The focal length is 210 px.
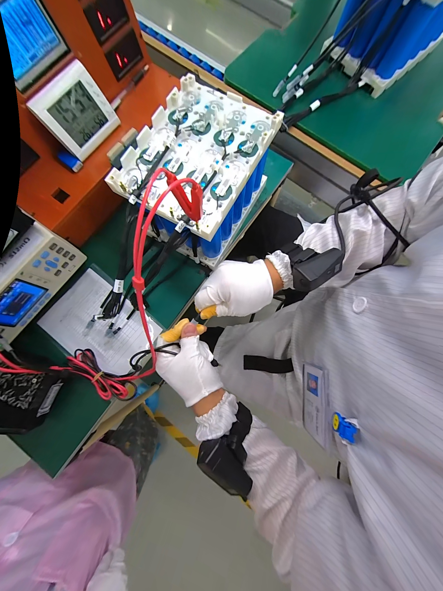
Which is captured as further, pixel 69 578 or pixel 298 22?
pixel 298 22

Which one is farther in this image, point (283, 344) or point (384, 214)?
point (283, 344)

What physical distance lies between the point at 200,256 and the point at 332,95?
480 millimetres

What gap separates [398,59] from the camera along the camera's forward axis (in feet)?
1.57

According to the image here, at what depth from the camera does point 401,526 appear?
14.3 cm

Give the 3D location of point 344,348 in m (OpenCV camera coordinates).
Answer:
(0.144, 0.062, 0.248)

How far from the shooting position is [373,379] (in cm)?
19.8

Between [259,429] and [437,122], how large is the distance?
2.546 feet

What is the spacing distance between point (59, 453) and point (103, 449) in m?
0.30

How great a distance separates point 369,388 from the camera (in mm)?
200

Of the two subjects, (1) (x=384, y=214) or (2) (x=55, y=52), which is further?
(2) (x=55, y=52)

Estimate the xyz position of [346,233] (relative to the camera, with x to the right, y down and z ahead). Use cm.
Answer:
(16.9, -8.4, 28.6)

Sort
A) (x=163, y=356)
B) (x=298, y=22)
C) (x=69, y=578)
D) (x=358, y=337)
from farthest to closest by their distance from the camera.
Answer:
(x=298, y=22)
(x=69, y=578)
(x=163, y=356)
(x=358, y=337)

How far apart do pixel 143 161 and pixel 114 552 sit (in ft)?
2.55

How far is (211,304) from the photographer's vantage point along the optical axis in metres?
0.29

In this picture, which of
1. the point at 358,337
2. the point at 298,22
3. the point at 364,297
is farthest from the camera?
the point at 298,22

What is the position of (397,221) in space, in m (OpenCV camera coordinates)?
(0.228, -0.096, 0.273)

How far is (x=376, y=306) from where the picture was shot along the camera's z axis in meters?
0.24

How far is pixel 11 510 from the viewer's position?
0.42m

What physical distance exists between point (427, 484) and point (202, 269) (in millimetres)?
402

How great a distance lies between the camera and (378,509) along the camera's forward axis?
0.519ft

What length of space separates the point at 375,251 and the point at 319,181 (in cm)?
34.4

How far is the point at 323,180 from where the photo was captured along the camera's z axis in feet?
1.72
